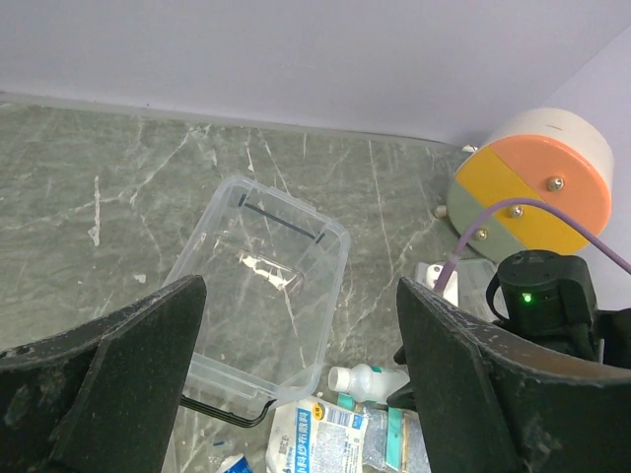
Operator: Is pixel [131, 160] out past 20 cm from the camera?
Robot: yes
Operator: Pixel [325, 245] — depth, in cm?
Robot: 49.9 cm
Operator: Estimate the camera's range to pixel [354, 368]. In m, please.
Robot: 0.482 m
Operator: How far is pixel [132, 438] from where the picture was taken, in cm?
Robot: 9.1 cm
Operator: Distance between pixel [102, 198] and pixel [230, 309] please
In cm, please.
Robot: 21.7 cm
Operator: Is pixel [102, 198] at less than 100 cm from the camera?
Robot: yes
